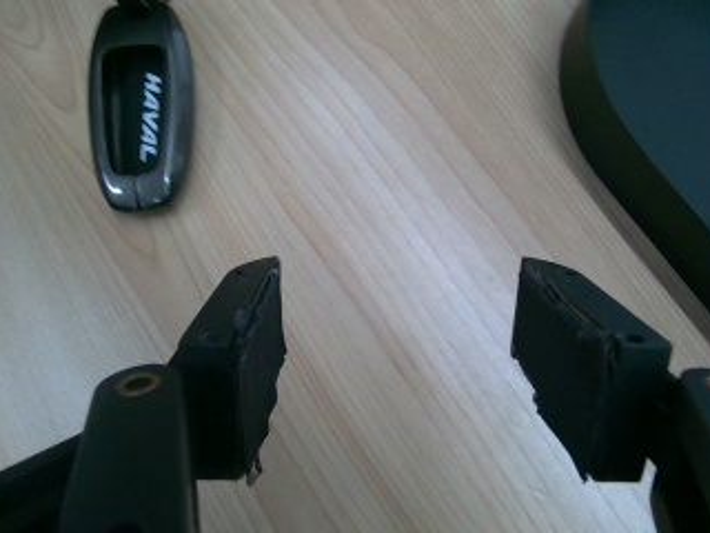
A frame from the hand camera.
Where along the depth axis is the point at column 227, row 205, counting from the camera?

~19.6 centimeters

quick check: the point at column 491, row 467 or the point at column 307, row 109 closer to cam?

the point at column 491, row 467

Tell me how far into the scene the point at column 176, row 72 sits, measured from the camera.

~19.0 centimeters

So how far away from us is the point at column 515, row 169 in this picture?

~19.5 centimeters

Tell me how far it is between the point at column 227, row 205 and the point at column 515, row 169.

~11.8 centimeters

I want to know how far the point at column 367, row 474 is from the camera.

~17.2 centimeters

